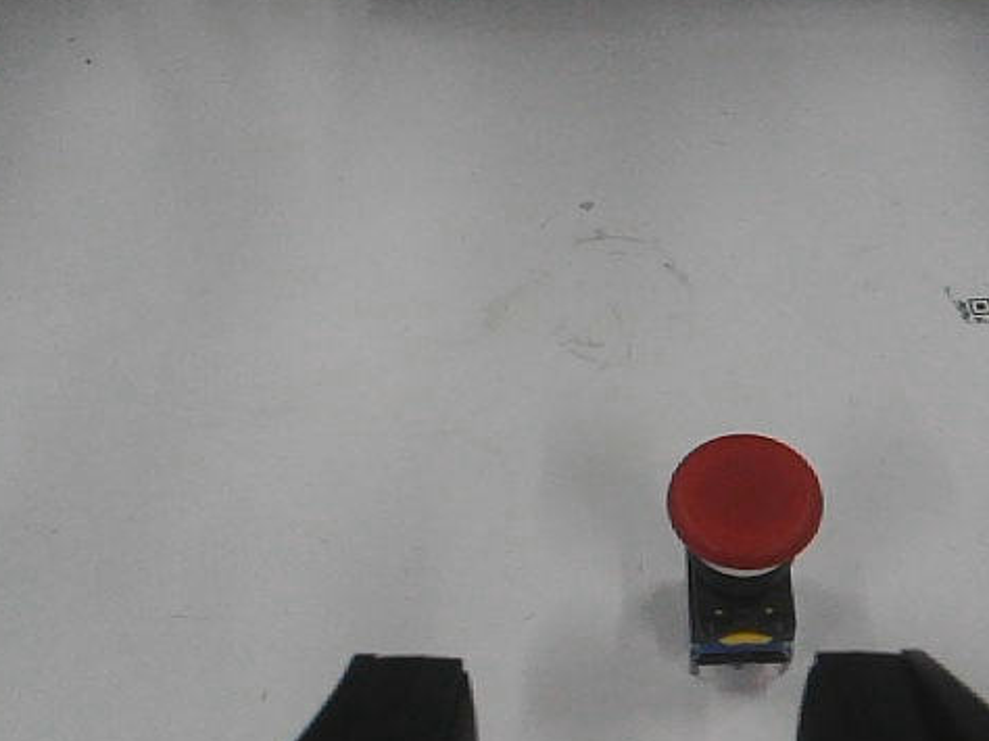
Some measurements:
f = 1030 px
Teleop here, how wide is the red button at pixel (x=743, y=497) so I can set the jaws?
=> about 3.7 centimeters
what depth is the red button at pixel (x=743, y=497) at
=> about 25.3 centimeters
